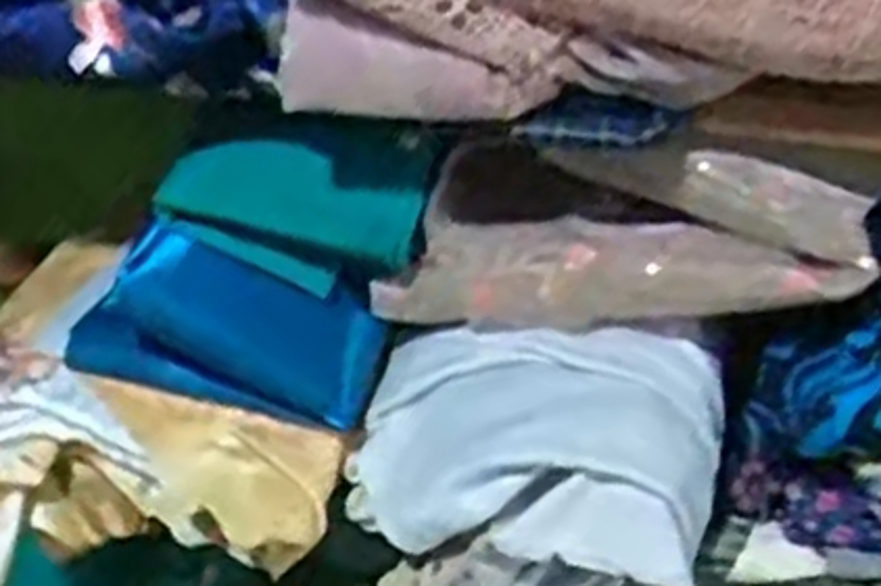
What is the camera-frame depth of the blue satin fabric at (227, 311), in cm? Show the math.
Opposite edges: (99, 297), (382, 368)
Real size parallel to the image plane ~ 15.1 cm
Apparent size = sqrt((382 - 99)**2 + (368 - 297)**2) = 292 px
Focal length ~ 1390 px
Depth = focal length * real size / apparent size = 1390 * 15.1 / 292 = 71.9 cm
